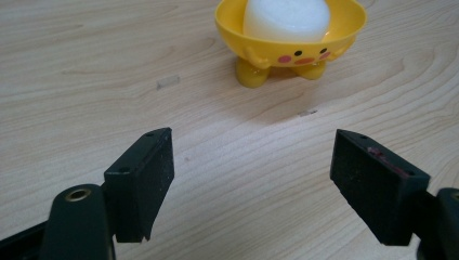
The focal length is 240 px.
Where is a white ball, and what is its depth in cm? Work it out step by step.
Location: (285, 18)
Opposite edges: (244, 21), (329, 21)
Size in the image = 329 - 244 = 85 px
Physical size ≈ 6.4 cm
Depth = focal length * physical size / size in the image = 240 * 6.4 / 85 = 18.1 cm
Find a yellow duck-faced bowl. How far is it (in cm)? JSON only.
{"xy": [292, 51], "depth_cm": 17.0}
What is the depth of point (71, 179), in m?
0.159
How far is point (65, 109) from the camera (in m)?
0.183
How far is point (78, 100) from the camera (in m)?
0.188
